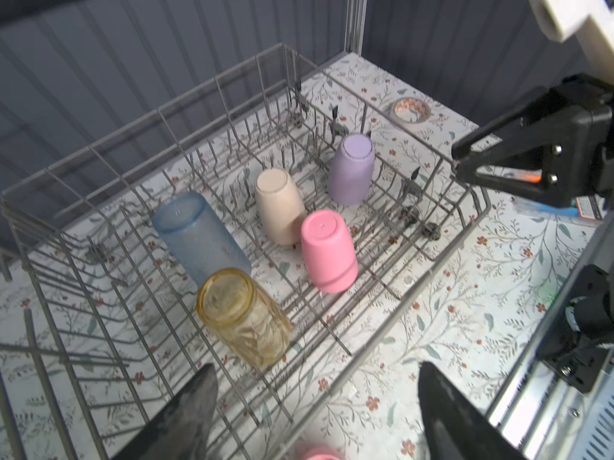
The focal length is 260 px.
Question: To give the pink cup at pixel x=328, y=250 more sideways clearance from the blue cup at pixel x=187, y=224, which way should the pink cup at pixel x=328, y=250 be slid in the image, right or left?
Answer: right

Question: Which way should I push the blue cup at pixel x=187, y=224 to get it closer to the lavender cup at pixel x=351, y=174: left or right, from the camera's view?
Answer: right

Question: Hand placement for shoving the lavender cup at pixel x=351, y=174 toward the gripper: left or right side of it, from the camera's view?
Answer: right

